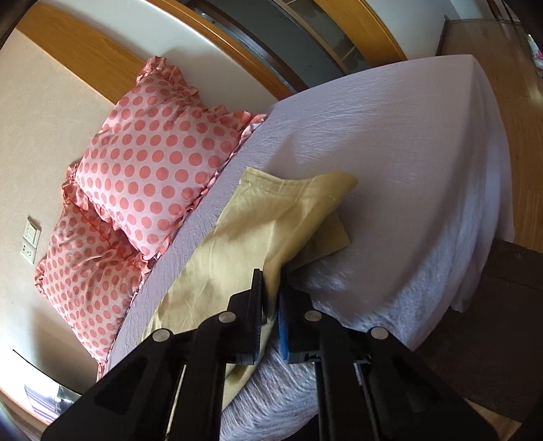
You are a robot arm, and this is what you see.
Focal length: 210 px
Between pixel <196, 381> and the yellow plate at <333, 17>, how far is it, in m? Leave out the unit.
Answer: can't see any yellow plate
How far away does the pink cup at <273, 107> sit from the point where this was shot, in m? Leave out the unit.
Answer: not in this picture
